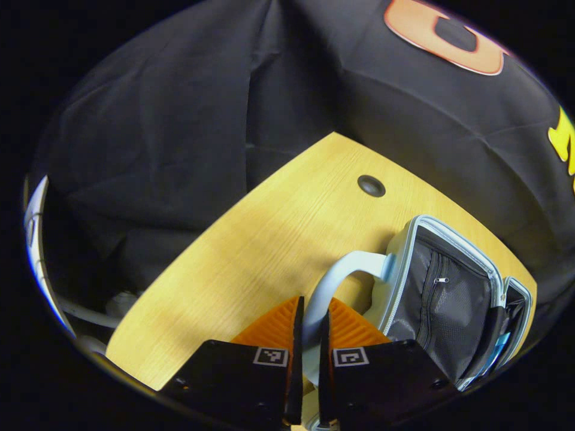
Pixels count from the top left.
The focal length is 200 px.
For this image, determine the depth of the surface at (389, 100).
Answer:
~10.3in.
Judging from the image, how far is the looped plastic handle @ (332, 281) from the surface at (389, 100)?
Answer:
~14.6in.
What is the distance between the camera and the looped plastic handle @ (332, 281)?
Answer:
~5.0in.
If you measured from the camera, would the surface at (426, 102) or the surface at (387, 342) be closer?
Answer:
The surface at (387, 342).
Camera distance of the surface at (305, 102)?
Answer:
~13.9in.
